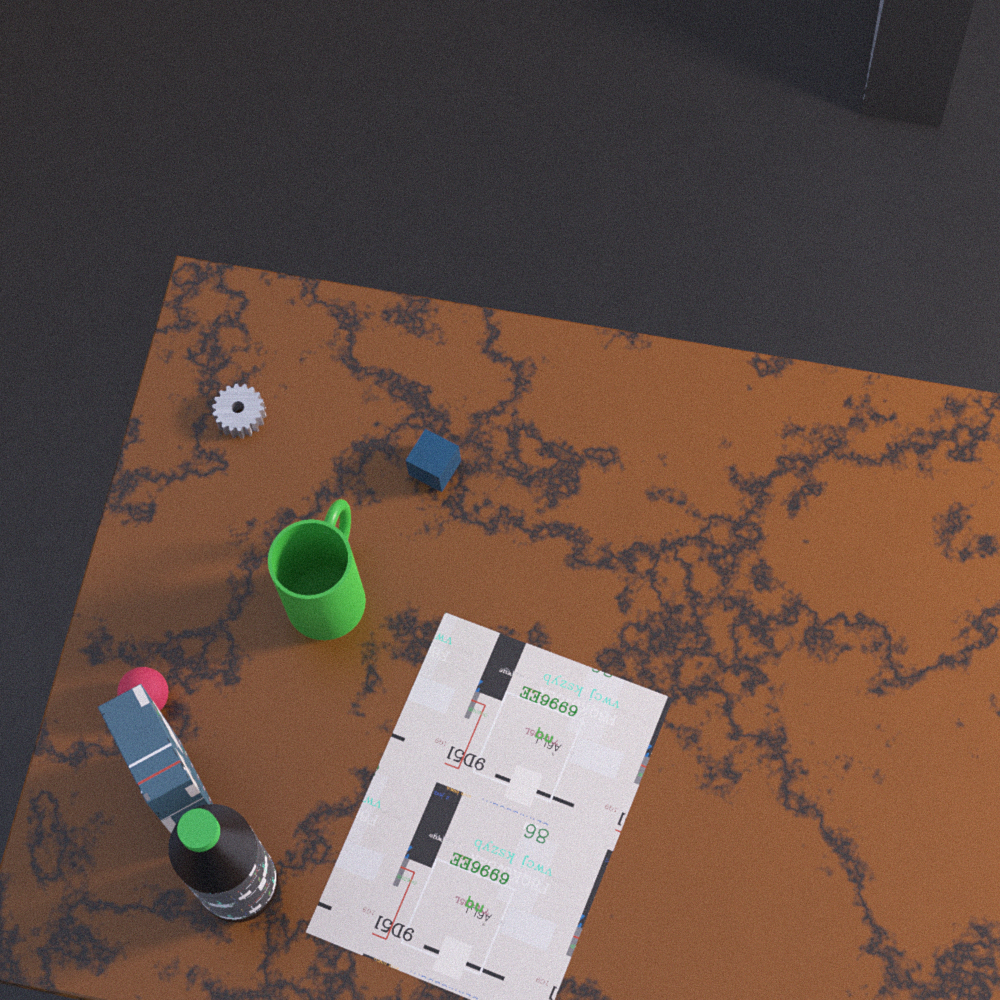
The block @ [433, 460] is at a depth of 1.94 m.
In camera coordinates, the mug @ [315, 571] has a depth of 1.94 m.
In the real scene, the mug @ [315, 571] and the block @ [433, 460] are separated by 0.14 m, point to point.
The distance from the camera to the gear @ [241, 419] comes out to 1.98 m.
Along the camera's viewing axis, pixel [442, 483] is 1.96 m out.
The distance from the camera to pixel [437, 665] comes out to 1.91 m.
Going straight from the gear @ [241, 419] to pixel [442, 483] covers 0.19 m.
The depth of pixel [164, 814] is 1.75 m.
